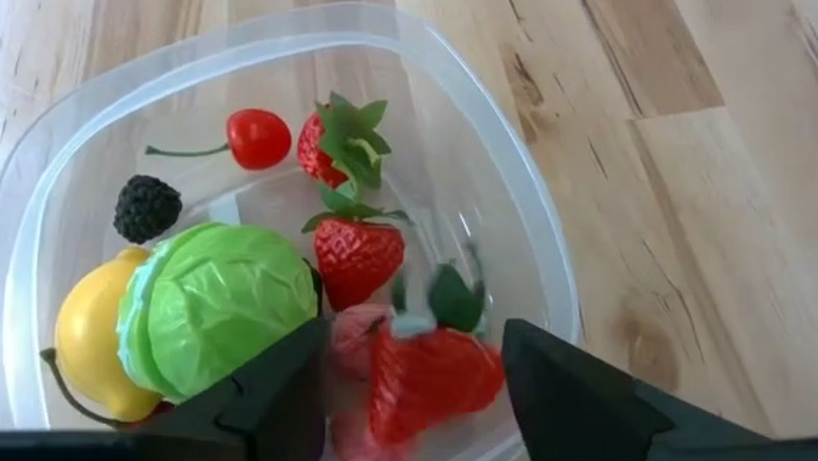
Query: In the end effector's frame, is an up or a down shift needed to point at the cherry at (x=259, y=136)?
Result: up
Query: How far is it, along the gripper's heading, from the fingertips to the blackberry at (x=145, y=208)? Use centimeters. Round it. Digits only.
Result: 8
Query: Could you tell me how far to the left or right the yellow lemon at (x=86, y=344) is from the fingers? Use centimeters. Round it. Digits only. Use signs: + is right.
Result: -10
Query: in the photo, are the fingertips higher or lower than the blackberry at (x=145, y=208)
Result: lower
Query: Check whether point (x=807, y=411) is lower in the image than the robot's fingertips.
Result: yes
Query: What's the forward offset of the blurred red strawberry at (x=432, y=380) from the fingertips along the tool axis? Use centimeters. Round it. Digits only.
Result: 1
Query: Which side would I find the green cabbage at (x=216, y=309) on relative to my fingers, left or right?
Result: left
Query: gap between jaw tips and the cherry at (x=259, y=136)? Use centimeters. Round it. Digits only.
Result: 12
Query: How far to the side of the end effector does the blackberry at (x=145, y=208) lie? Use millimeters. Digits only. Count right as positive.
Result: -102
